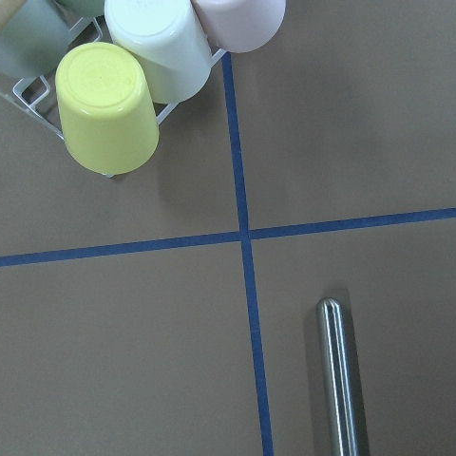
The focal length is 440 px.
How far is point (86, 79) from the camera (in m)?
0.285
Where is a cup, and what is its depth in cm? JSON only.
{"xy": [105, 104], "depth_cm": 28.7}
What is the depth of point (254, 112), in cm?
44.4
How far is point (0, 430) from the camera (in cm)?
42.3
